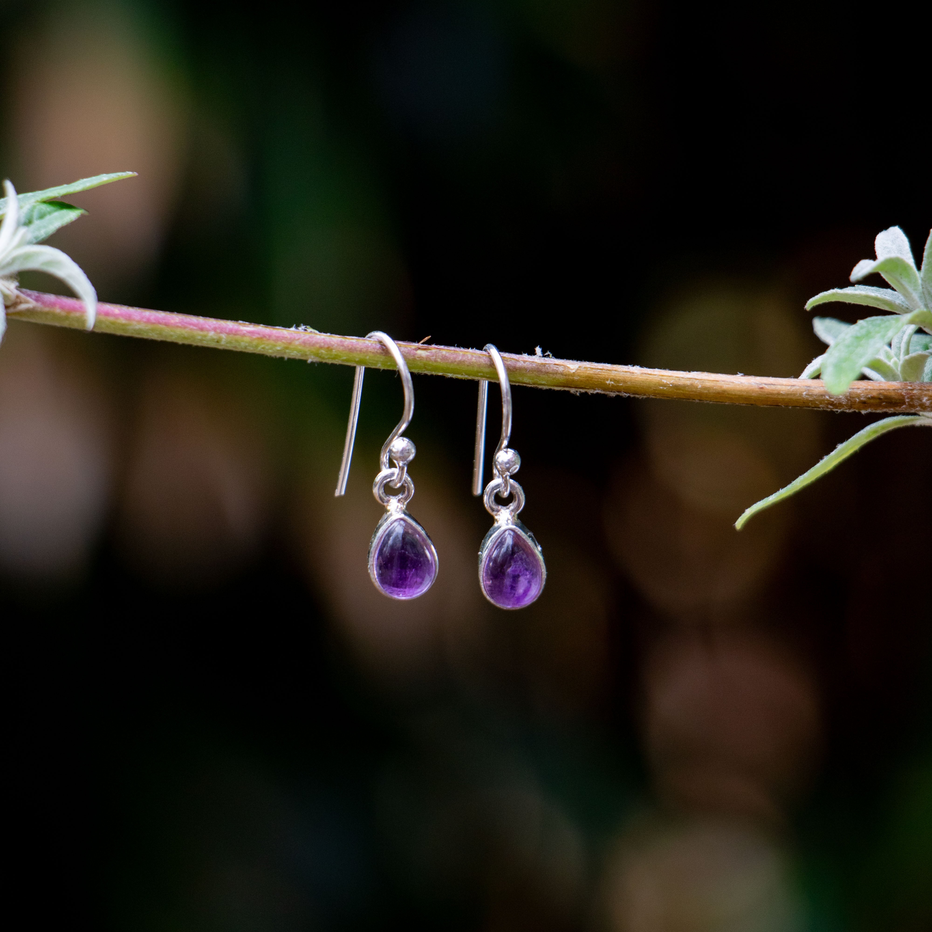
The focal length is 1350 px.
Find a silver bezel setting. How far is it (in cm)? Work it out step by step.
Location: (380, 533)
Edge pixels: (392, 500), (406, 601)
Span in the image = √((406 − 392)² + (601 − 500)²) = 102 px
True span ≈ 1.0 cm
Depth = focal length × true span / span in the image = 1350 × 1.0 / 102 = 13.2 cm
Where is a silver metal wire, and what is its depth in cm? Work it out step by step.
Location: (356, 403)
Edge pixels: (343, 494), (395, 343)
Span in the image = √((395 − 343)² + (494 − 343)²) = 160 px
True span ≈ 1.6 cm
Depth = focal length × true span / span in the image = 1350 × 1.6 / 160 = 13.5 cm
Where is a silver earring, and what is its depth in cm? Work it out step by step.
Location: (396, 526)
Edge pixels: (374, 330), (406, 598)
Span in the image = √((406 − 374)² + (598 − 330)²) = 270 px
True span ≈ 2.7 cm
Depth = focal length × true span / span in the image = 1350 × 2.7 / 270 = 13.5 cm
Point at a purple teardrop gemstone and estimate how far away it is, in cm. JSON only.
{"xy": [403, 559], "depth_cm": 13.4}
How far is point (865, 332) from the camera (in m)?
0.113
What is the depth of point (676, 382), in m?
0.117
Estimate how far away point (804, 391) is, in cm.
11.9
